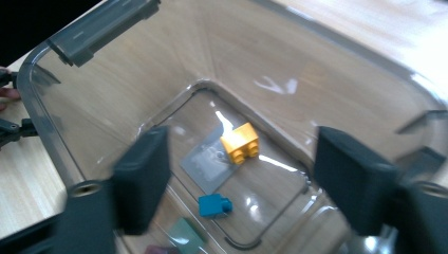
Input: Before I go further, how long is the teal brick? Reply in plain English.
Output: Lengthwise, the teal brick comes in at around 2.9 cm.
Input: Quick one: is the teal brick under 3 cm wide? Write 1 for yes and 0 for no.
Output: 1
